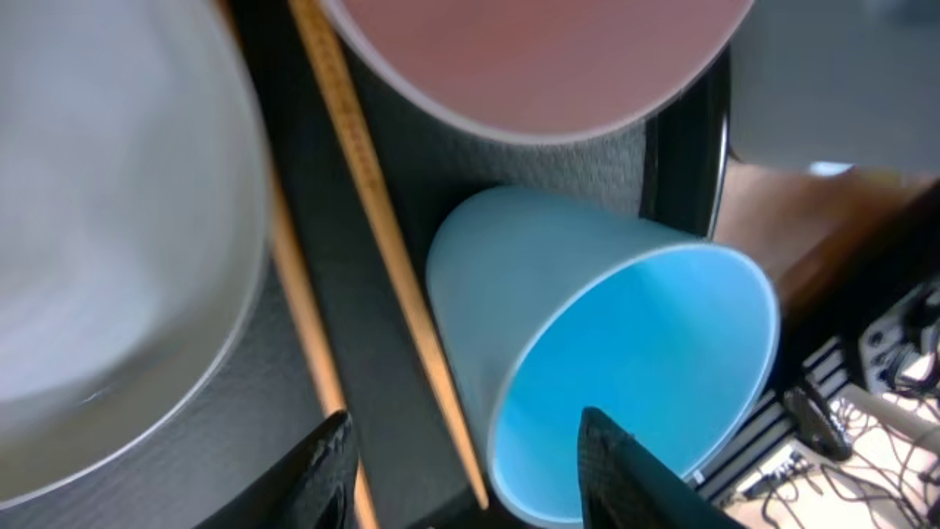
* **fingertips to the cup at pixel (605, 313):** 74 mm
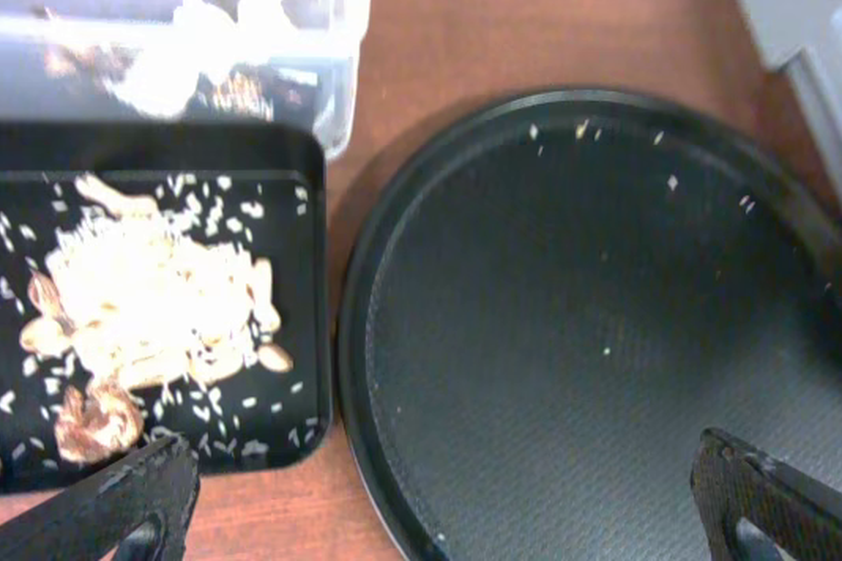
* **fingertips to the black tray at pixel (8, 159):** 325 mm
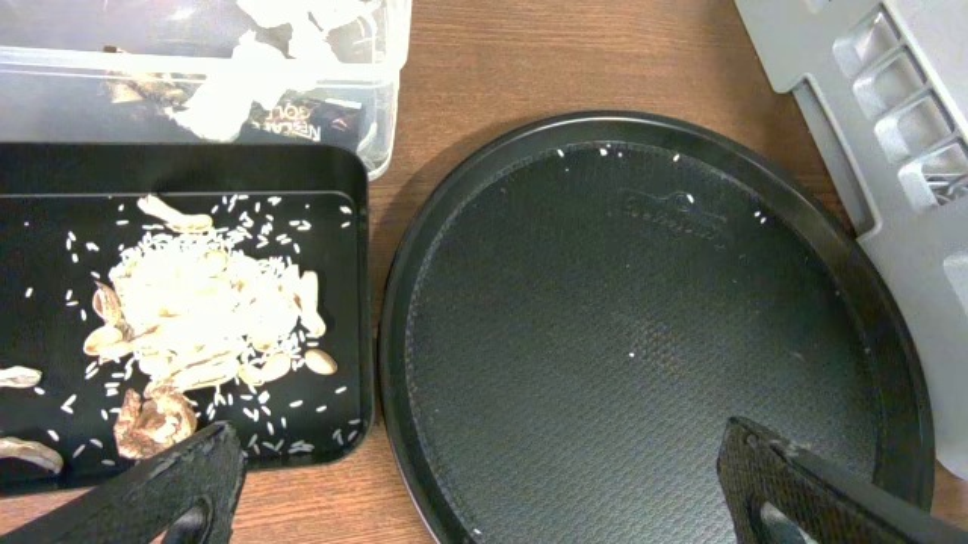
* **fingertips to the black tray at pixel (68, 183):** 336 mm
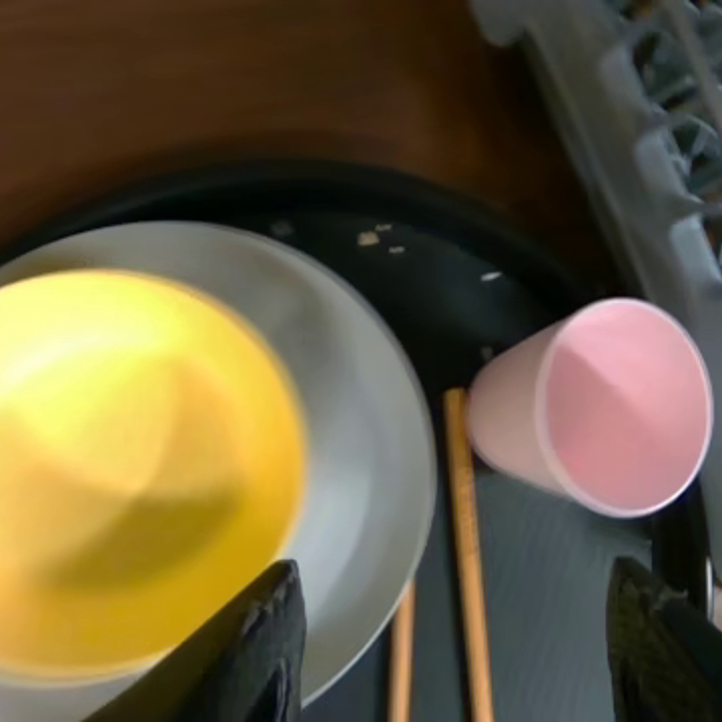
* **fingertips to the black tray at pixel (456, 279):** 221 mm
